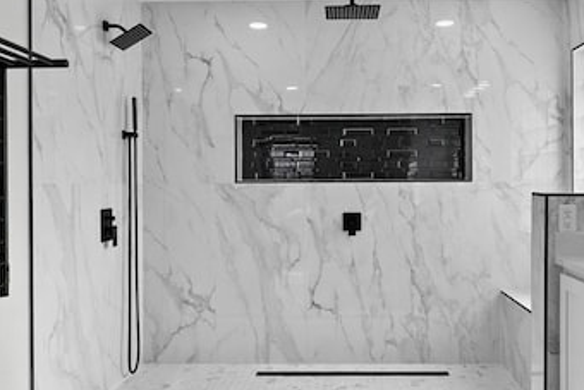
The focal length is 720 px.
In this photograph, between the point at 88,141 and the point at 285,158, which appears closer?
the point at 88,141

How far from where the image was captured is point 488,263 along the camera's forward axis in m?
4.42

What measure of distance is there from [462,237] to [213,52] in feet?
6.42

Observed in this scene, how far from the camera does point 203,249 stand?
4615mm

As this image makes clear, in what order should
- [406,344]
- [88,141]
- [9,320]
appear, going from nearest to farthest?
1. [9,320]
2. [88,141]
3. [406,344]

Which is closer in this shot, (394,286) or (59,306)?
(59,306)

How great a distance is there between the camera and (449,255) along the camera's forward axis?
14.6ft

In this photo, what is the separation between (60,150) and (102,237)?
2.32 feet

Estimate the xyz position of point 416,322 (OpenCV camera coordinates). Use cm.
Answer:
(78, 80, 446)

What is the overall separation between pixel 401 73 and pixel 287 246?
4.29 ft

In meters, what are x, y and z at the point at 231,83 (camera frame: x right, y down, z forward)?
(-0.38, -0.71, 4.56)

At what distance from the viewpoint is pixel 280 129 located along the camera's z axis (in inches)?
181

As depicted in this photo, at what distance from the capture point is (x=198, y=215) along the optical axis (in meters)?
4.62

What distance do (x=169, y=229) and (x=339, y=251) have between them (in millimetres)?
1093

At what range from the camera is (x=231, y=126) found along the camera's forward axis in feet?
15.0

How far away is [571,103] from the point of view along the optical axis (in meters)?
4.32

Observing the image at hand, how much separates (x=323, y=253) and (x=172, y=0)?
1.84 metres

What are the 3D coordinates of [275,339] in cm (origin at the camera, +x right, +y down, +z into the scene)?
(-10, 91, 457)

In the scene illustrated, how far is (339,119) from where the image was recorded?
454 centimetres

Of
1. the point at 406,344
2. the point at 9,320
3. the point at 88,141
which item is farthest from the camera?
the point at 406,344

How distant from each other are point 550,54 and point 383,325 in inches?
78.7

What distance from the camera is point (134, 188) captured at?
4.41m

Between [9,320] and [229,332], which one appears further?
[229,332]
